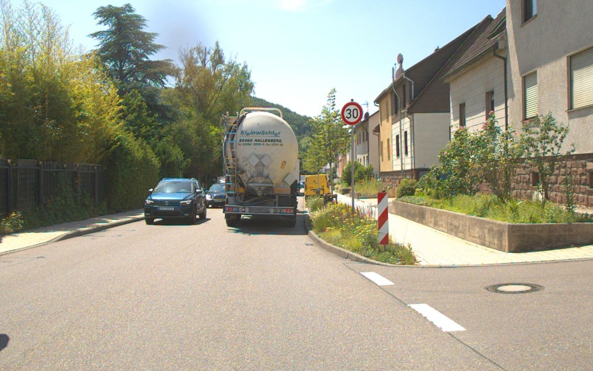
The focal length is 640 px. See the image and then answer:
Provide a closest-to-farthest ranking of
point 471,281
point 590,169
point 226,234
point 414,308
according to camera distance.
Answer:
1. point 414,308
2. point 471,281
3. point 590,169
4. point 226,234

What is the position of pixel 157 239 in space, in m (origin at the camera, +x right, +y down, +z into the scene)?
(-3.88, 1.42, 18.02)

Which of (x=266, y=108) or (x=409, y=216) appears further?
(x=409, y=216)

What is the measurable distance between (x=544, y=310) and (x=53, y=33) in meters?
18.6

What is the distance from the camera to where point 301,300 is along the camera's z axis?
831cm

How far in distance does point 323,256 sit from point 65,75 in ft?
43.5

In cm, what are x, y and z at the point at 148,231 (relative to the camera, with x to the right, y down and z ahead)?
(-473, 141, 2063)

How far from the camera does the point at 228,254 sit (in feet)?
45.7

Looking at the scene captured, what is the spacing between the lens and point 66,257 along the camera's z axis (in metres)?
13.9

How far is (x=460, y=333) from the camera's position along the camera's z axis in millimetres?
6764

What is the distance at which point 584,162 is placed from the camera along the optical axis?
49.9 feet

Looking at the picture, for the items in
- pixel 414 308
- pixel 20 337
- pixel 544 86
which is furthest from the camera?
pixel 544 86

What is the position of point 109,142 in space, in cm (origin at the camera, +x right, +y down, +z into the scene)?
(-805, -174, 2770)

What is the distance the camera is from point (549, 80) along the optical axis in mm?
17173

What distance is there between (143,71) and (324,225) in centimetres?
4184

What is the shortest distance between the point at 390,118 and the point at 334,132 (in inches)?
898

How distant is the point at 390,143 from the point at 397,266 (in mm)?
36557

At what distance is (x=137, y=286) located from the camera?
31.7 feet

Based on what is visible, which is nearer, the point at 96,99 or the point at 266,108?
the point at 266,108

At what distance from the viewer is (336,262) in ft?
41.3

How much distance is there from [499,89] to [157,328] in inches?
691

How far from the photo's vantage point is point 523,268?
10342 mm

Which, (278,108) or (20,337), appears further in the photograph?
(278,108)
